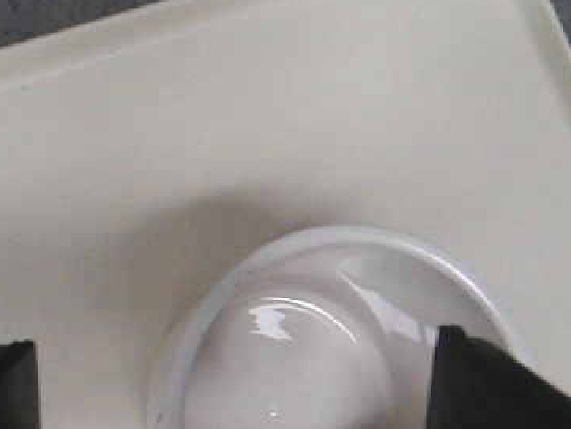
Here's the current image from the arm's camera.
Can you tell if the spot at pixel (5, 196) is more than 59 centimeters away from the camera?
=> No
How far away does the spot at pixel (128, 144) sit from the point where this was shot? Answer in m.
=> ~0.26 meters
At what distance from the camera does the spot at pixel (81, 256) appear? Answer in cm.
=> ~25 centimeters
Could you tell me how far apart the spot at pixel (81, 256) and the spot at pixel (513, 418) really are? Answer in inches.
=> ~7 inches
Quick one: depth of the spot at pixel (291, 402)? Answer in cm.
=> ~26 centimeters
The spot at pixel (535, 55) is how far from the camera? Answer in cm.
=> ~31 centimeters
